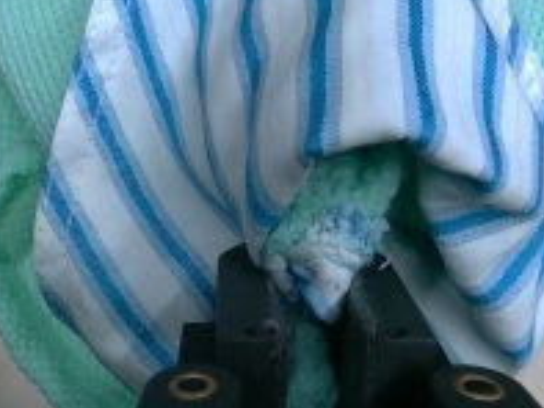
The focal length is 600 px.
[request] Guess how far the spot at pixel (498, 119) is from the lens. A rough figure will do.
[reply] 8 centimetres
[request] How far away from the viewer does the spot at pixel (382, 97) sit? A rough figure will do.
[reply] 8 centimetres
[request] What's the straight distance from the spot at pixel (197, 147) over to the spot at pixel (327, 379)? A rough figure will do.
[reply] 4 centimetres
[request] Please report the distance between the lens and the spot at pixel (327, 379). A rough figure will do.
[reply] 9 centimetres
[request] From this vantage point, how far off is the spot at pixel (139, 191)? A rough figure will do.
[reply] 10 centimetres
